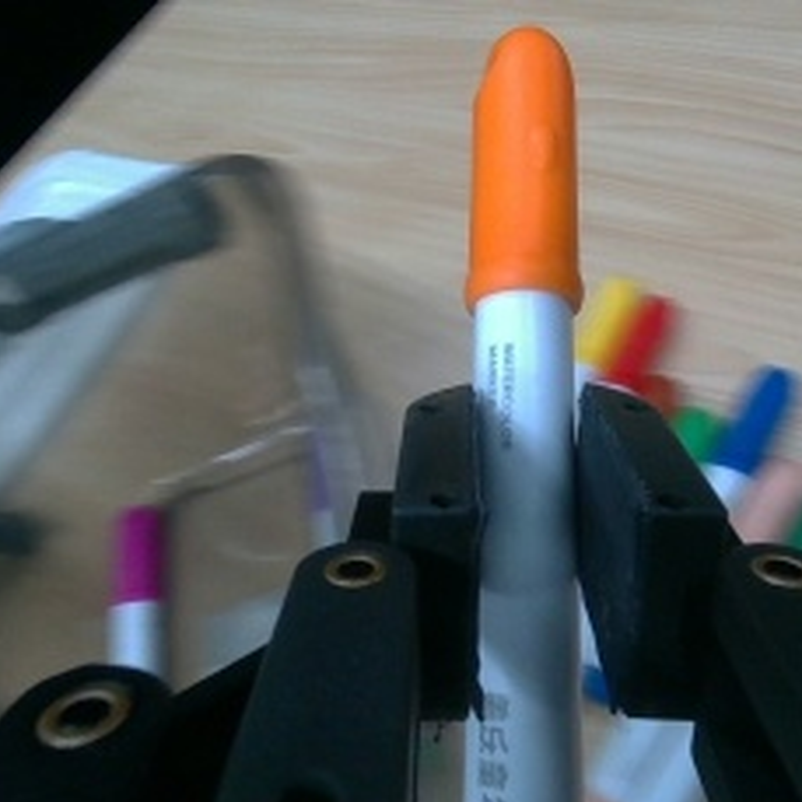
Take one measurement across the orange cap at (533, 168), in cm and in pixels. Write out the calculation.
Physical size ≈ 1.6 cm
Edges: (474, 168), (576, 168)
Size in pixels = 576 − 474 = 102 px
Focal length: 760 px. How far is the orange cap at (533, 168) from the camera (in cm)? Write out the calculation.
Distance = focal length × physical size / size in pixels = 760 × 1.6 / 102 = 11.9 cm
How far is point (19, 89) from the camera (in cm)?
65.7
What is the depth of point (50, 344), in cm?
43.1
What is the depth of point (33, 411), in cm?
40.7
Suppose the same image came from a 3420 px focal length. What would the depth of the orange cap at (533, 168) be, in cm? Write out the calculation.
Distance = focal length × physical size / size in pixels = 3420 × 1.6 / 102 = 53.6 cm
